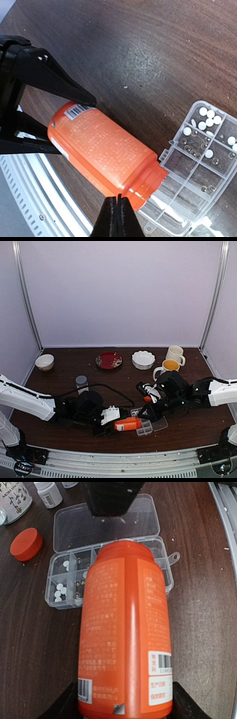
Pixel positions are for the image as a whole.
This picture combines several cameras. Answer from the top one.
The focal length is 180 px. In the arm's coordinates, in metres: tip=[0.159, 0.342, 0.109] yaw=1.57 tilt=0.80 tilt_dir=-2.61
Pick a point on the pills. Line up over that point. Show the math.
Pills: pixel (208, 119)
Spot straight below the gripper: (137, 192)
Gap right in the picture ≈ 0.053 m
Gap up in the picture ≈ 0.057 m
Picture right, in the arm's axes = (cos(yaw), sin(yaw)) = (cos(1.57), sin(1.57)) = (0.001, 1.000)
Picture up, in the arm's axes = (-sin(yaw), cos(yaw)) = (-1.000, 0.001)
Move = gap right * picture right + gap up * picture up = 0.053 * (0.001, 1.000) + 0.057 * (-1.000, 0.001) = (-0.057, 0.053) m
Target = tip + move = (0.159, 0.342) + (-0.057, 0.053) = (0.102, 0.395) m
Distance to move = sqrt((-0.057)^2 + 0.053^2) = 0.078 m
Lined up before moving (within 0.02 m)? 0.078 >= 0.02, so no
